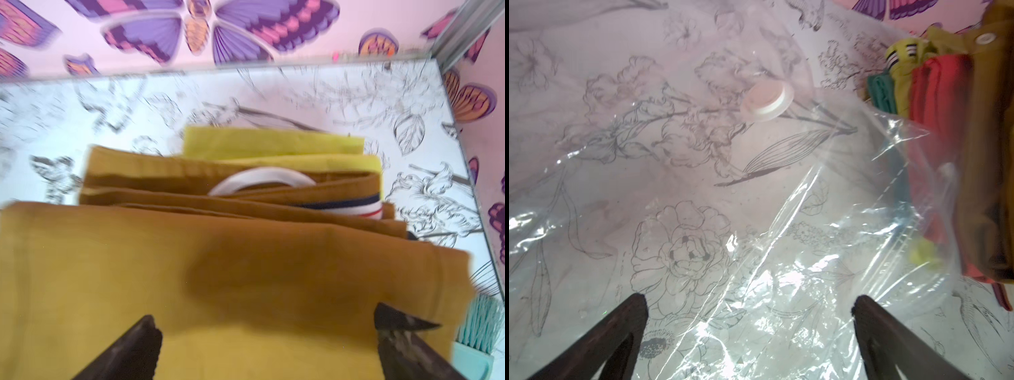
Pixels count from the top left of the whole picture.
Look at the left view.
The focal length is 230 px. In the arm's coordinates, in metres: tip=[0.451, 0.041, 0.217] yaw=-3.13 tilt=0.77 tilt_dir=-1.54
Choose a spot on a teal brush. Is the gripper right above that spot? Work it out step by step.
Teal brush: pixel (477, 333)
Where the gripper would land: (269, 293)
Error right in the image ≈ 0.247 m
Error up in the image ≈ -0.038 m
Image right, in the arm's axes = (cos(yaw), sin(yaw)) = (cos(-3.13), sin(-3.13)) = (-1.000, -0.012)
Image up, in the arm's axes = (-sin(yaw), cos(yaw)) = (0.012, -1.000)
Move = error right · image right + error up · image up = 0.247 · (-1.000, -0.012) + (-0.038) · (0.012, -1.000) = (-0.247, 0.035) m
New position = tip + move = (0.451, 0.041) + (-0.247, 0.035) = (0.204, 0.076) m
Distance to move = √((-0.247)² + 0.035²) = 0.249 m
Lined up (within 0.02 m)? 0.249 ≥ 0.02, so no
